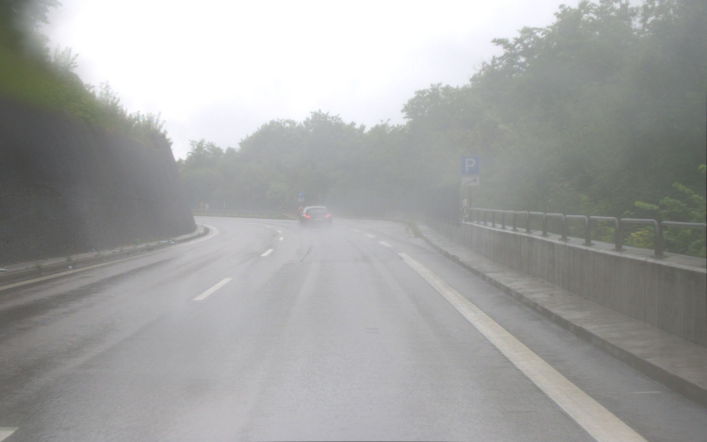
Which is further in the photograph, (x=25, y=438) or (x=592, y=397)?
(x=592, y=397)

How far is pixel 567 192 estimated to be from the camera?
4282 centimetres

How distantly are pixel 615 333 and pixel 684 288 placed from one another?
3.45ft

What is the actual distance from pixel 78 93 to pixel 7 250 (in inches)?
695

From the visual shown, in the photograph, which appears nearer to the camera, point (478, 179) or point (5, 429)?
point (5, 429)

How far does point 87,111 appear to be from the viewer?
46.8 metres

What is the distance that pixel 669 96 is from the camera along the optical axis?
2962cm

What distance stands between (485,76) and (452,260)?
5.69 meters

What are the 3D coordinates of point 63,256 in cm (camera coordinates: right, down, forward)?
(-772, 108, 3380)

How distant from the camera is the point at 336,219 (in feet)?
233

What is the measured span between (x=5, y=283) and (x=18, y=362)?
42.3 feet

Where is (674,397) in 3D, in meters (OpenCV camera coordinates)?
(2.54, 1.41, 9.91)

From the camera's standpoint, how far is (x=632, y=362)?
11.8m

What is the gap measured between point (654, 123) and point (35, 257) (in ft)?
53.9

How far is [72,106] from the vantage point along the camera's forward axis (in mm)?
44592

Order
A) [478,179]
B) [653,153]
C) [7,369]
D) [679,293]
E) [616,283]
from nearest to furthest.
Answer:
1. [7,369]
2. [679,293]
3. [616,283]
4. [653,153]
5. [478,179]

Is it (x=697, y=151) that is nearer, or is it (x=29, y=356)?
(x=29, y=356)

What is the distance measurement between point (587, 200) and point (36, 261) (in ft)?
62.4

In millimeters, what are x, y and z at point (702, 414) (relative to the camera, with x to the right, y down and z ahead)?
(2498, 1402, 8972)

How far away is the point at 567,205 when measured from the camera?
43.6m

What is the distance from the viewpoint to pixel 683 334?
498 inches

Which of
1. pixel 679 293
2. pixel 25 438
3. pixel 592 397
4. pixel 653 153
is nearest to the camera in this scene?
pixel 25 438

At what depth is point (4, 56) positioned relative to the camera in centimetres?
5260
